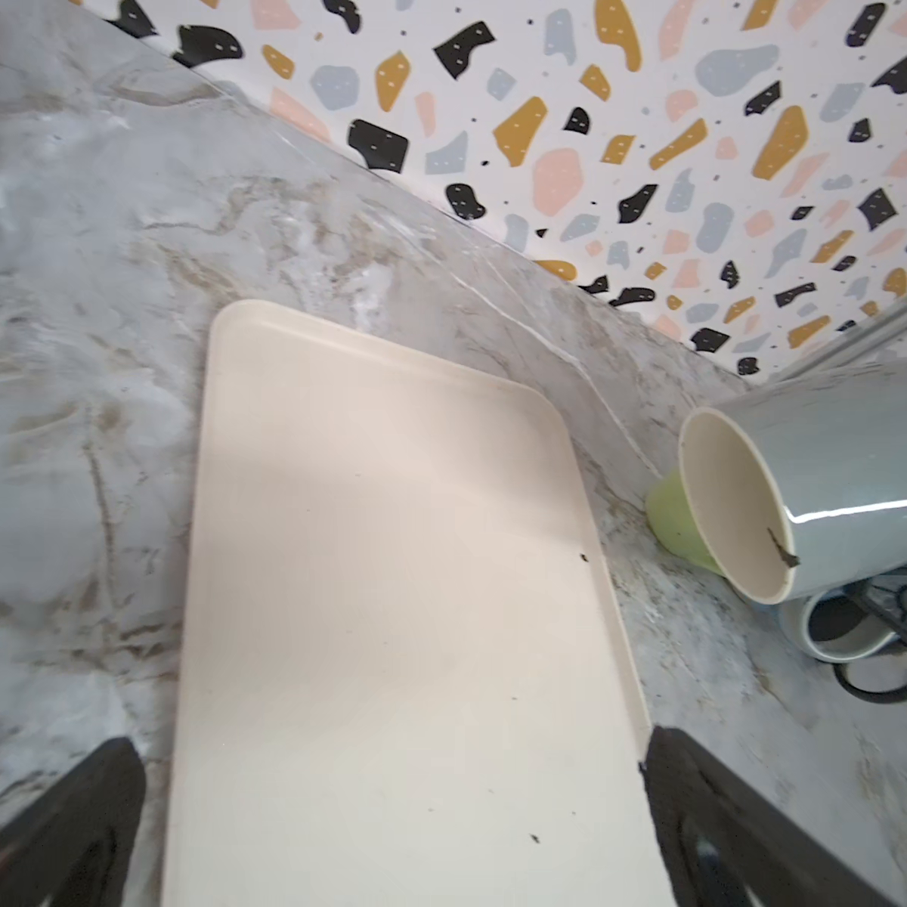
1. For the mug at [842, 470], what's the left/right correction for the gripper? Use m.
Roughly 0.161 meters right for the mug at [842, 470].
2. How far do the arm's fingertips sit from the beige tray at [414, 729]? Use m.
About 0.160 meters from the beige tray at [414, 729].
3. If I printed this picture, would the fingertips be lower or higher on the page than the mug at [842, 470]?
The fingertips are lower in the picture.
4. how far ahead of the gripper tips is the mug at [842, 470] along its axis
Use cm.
Looks like 10.2 centimeters.
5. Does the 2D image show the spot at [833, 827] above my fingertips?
No.
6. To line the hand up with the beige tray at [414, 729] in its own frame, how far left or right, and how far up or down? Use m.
The gripper should go 0.008 meters right and 0.123 meters down.
